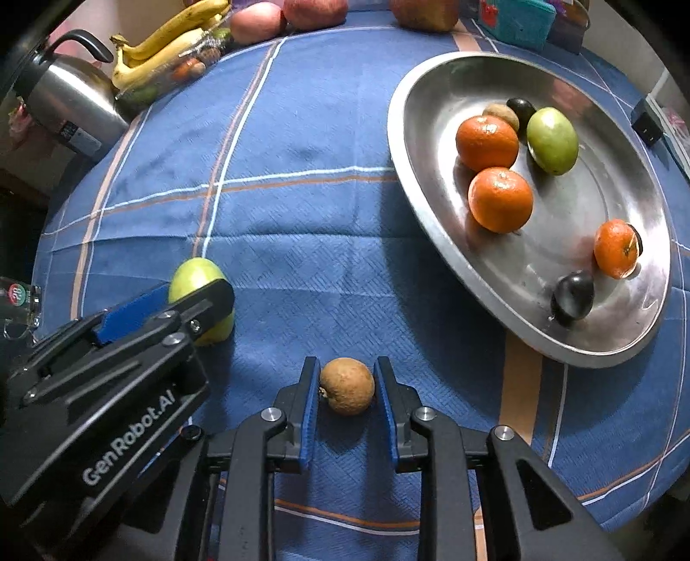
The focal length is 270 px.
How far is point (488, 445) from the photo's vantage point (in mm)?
65

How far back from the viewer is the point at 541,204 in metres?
0.126

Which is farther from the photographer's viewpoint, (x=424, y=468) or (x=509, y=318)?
(x=509, y=318)

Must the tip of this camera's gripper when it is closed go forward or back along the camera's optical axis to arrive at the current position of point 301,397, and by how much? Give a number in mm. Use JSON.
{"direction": "back", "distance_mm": 40}

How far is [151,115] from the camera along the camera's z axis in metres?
0.220

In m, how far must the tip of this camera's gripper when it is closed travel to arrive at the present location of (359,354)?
0.011

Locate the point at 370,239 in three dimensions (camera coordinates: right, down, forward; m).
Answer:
(0.014, -0.031, 0.140)

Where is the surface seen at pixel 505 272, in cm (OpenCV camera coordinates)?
(8.7, -1.3, 12.4)

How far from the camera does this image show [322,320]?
0.138 m

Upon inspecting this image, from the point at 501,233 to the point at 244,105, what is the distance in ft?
0.752

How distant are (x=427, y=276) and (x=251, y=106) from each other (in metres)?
0.204

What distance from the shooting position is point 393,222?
13.9cm

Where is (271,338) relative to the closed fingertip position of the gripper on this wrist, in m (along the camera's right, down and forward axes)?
(-0.042, -0.013, 0.013)

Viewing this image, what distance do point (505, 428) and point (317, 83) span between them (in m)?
0.253

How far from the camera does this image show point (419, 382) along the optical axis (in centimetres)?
12.5

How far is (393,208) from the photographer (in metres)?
0.140

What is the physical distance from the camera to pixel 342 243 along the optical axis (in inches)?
5.63

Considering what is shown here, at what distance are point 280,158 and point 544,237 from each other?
178 millimetres

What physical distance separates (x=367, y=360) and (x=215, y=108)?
0.264 metres

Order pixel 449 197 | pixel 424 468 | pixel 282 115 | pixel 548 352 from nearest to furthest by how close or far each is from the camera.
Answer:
pixel 424 468, pixel 548 352, pixel 449 197, pixel 282 115

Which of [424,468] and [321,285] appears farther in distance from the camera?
[321,285]

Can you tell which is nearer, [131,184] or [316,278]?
[316,278]

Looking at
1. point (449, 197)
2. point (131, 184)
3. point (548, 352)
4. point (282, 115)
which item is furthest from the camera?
point (131, 184)

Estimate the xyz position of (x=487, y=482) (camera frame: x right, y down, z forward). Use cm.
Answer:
(4.3, 5.6, 5.6)

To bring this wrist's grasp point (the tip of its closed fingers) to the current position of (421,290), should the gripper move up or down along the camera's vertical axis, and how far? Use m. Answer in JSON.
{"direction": "up", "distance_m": 0.040}

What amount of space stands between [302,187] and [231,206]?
2.03 inches

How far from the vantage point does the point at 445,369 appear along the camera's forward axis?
0.404 feet
